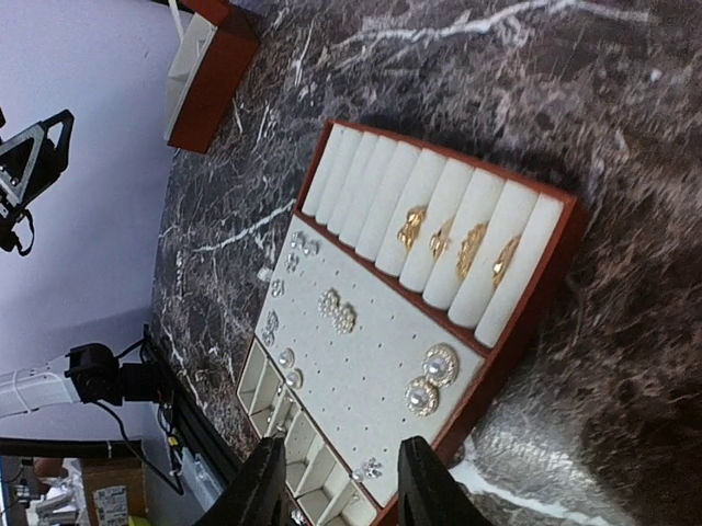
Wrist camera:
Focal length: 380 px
Q1. Distance from camera: which is greater, the spot at column 650, row 167 or the spot at column 206, row 338?
A1. the spot at column 206, row 338

Q2. How much distance separates the camera from the spot at column 74, row 25? No need to be exact.
A2. roughly 53 centimetres

Q3. In this picture, how far from the camera is the spot at column 228, row 294? No need to be exact.
A3. roughly 36 centimetres

Q4. If I'm looking through this camera, how far away is the spot at column 410, row 324? No need to be exact.
A4. roughly 15 centimetres

Q5. how far away is the spot at column 382, row 333 from the camera in this shot
No need to be exact.
A5. roughly 16 centimetres

Q6. If I'm looking through this camera, how far away is the spot at column 519, row 310? No need to be exact.
A6. roughly 11 centimetres

